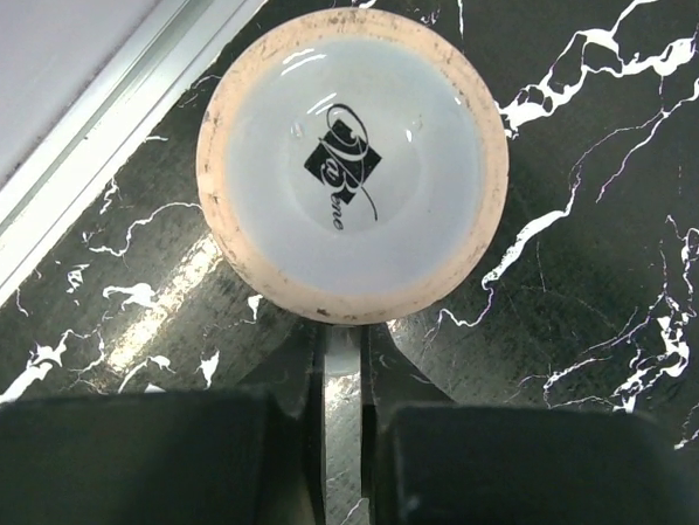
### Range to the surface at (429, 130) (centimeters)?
9.5

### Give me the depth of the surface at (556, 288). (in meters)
0.203

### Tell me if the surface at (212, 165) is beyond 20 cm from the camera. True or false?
False.

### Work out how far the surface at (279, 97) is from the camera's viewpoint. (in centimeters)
9.5

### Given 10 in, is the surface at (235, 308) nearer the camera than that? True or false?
True.

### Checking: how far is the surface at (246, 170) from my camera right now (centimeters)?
9.5

